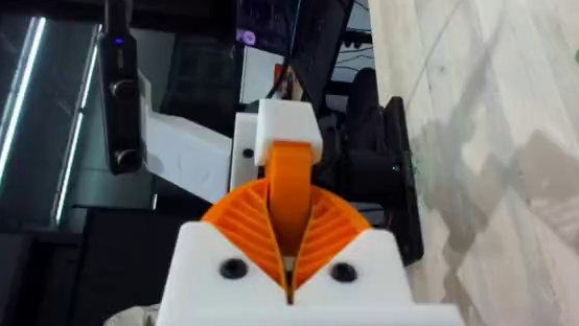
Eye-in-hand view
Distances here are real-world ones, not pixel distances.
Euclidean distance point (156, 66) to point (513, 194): 311 centimeters
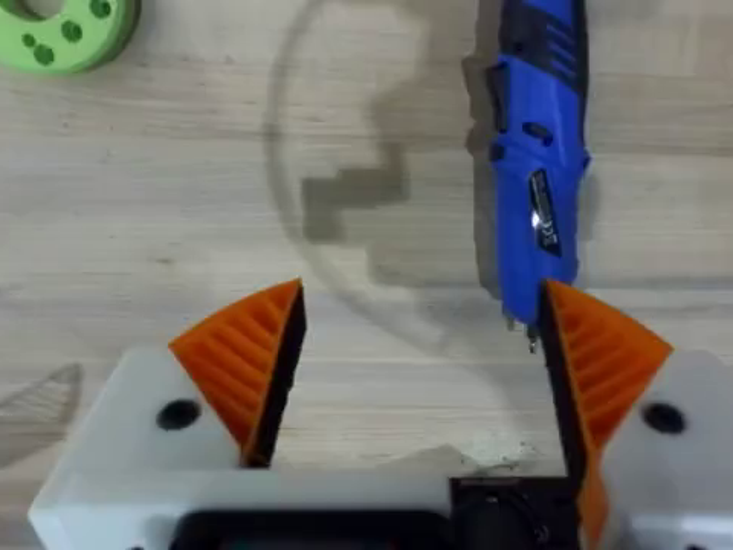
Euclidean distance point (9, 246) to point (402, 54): 26 centimeters
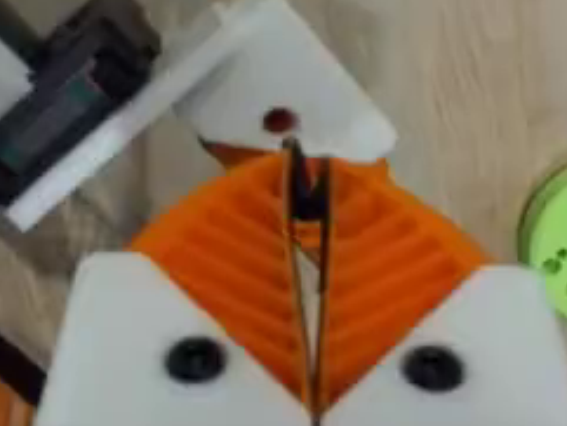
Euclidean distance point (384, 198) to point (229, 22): 6 centimeters
